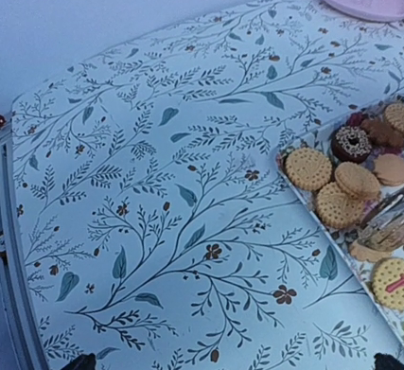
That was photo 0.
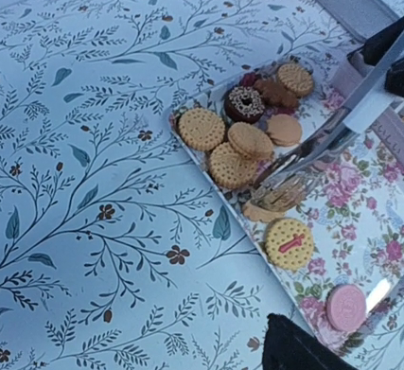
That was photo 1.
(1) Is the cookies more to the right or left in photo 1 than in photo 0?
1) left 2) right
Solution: 1
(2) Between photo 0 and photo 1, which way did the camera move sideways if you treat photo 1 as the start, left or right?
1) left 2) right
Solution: 1
